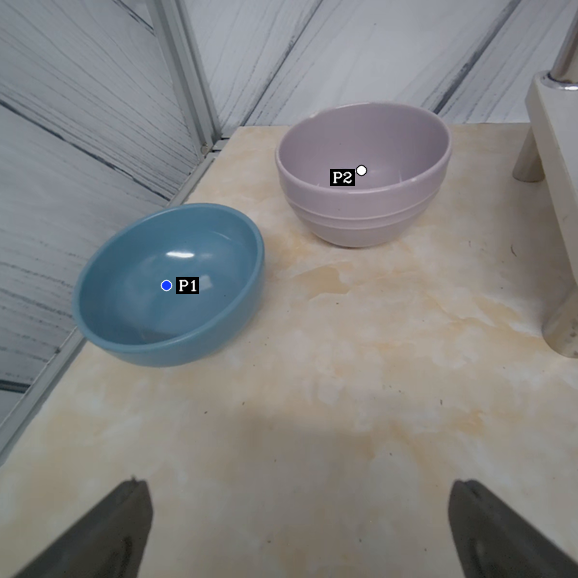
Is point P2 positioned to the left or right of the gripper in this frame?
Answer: right
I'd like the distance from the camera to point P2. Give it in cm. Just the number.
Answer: 25.7
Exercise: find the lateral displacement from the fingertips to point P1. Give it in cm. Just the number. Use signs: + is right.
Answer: -8.8
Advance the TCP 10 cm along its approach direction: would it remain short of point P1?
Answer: Yep
